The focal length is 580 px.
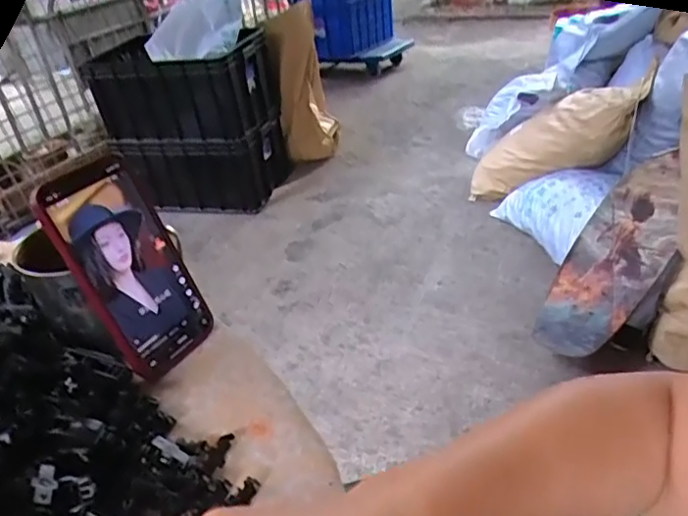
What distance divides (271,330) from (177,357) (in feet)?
3.29

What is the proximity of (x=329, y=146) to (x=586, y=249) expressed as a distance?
74.3 cm

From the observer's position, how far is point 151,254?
43.3cm

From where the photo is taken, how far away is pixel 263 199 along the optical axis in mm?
1696

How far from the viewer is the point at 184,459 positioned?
14.45 inches

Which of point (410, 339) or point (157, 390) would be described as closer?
point (157, 390)

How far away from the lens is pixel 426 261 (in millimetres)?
1553

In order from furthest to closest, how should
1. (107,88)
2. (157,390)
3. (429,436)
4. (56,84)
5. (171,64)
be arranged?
(56,84) > (107,88) > (171,64) > (429,436) > (157,390)

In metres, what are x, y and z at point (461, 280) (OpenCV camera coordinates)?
(0.308, 0.058, 1.528)

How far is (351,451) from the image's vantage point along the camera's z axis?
1231mm

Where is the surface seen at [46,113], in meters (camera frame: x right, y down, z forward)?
(-0.937, -0.455, 1.831)

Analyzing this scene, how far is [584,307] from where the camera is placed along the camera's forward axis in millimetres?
1392

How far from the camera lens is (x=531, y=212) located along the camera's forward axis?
5.448 ft

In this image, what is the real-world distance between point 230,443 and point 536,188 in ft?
4.75

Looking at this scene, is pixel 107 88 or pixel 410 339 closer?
pixel 410 339

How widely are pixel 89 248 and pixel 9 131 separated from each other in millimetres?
1680

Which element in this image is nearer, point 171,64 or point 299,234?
point 171,64

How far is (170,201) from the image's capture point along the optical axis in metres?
1.78

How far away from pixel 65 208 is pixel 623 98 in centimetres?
213.4

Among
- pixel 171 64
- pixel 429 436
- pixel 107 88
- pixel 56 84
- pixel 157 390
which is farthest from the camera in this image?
pixel 56 84

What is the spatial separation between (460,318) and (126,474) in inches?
46.43

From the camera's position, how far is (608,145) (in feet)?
6.74

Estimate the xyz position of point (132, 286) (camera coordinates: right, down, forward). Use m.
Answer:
(-0.154, 0.021, 0.423)
